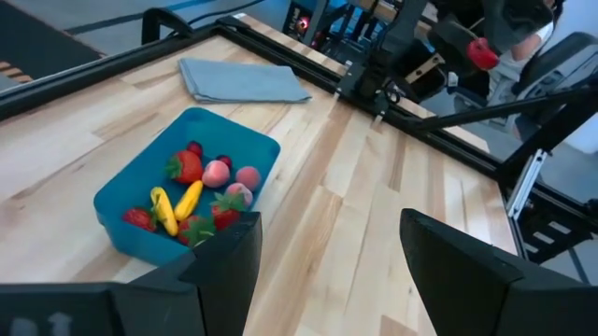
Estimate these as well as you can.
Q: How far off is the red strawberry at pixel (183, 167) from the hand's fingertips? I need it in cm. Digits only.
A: 28.6
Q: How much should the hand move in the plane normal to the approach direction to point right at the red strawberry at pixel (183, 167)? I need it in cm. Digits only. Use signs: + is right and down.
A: -14.9, 6.1
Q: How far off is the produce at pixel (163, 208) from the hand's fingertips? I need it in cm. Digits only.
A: 26.6
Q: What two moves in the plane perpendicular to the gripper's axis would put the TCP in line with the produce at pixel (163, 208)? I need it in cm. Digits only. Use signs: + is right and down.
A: -15.9, 9.3
